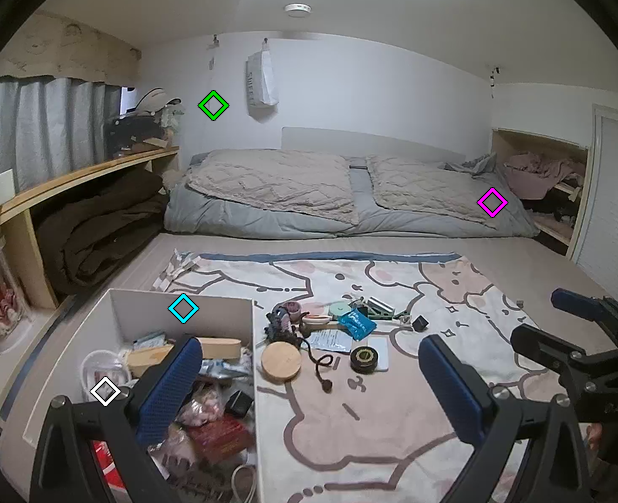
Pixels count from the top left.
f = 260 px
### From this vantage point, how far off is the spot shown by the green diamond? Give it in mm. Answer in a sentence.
The photo places the spot shown by the green diamond at a depth of 1129 mm.

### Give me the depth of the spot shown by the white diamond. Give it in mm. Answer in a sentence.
The z-distance from the camera to the spot shown by the white diamond is 237 mm.

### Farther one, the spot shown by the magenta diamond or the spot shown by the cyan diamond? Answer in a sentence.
In this photo, of the spot shown by the magenta diamond and the spot shown by the cyan diamond, the more distant one is the spot shown by the magenta diamond.

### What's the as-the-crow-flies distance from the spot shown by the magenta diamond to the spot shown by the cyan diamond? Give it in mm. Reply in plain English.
Straight-line distance, the spot shown by the magenta diamond to the spot shown by the cyan diamond: 1449 mm.

